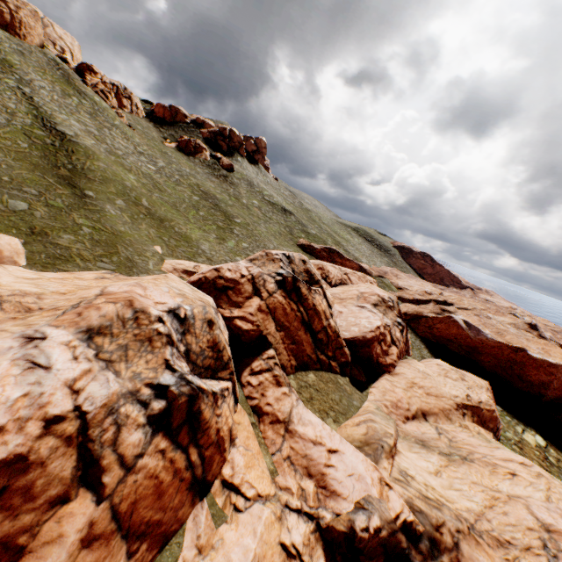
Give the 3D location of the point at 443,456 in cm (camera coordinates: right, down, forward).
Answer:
(1256, 1351, 2167)

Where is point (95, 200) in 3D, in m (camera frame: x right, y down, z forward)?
(-17.88, -7.73, 27.05)

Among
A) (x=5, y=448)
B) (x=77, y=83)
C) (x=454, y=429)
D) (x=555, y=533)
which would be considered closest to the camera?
(x=5, y=448)

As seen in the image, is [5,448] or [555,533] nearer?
[5,448]

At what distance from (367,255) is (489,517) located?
59.8 metres

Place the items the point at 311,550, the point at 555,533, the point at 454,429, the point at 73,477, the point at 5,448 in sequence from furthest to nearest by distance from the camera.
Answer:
the point at 454,429, the point at 555,533, the point at 311,550, the point at 73,477, the point at 5,448

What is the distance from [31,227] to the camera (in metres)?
20.7

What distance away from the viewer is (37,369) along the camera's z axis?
29.5 ft

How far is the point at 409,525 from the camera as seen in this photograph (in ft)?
49.9

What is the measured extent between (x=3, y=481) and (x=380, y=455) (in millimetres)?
18729

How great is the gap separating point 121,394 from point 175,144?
2352 inches

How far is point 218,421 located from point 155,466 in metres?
3.86

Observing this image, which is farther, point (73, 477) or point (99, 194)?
point (99, 194)

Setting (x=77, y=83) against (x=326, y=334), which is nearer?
(x=326, y=334)

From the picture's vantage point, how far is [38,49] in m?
44.3

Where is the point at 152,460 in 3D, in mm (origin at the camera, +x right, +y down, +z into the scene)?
(-4764, 6650, 10406)

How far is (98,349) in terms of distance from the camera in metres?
11.0

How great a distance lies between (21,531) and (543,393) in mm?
62424

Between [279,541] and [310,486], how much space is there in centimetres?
328

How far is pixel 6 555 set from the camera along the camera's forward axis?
7238mm

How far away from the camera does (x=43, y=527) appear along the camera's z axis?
7.86 meters

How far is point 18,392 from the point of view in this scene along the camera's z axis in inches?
317

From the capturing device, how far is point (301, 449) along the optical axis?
1733 centimetres
